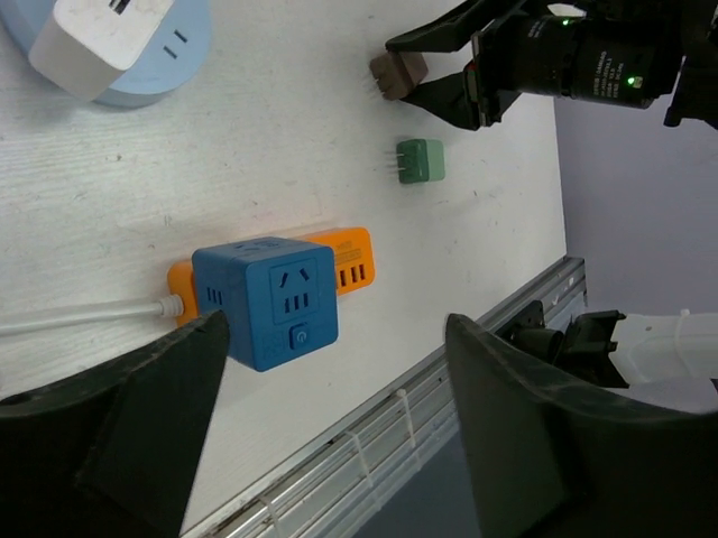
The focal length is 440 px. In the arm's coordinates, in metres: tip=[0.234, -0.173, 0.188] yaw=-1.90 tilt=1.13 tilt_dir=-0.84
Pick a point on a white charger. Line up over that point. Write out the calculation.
White charger: pixel (91, 39)
Going straight down, the gripper lands at: (143, 304)
Gap right in the image ~ -0.053 m
Gap up in the image ~ 0.110 m
Image right, in the arm's axes = (cos(yaw), sin(yaw)) = (cos(-1.90), sin(-1.90)) = (-0.323, -0.946)
Image up, in the arm's axes = (-sin(yaw), cos(yaw)) = (0.946, -0.323)
Move = gap right * image right + gap up * image up = -0.053 * (-0.323, -0.946) + 0.110 * (0.946, -0.323) = (0.121, 0.015) m
Target = tip + move = (0.234, -0.173) + (0.121, 0.015) = (0.355, -0.158) m
Distance to move = sqrt(0.121**2 + 0.015**2) = 0.122 m
Already lined up (within 0.02 m)? 0.122 >= 0.02, so no
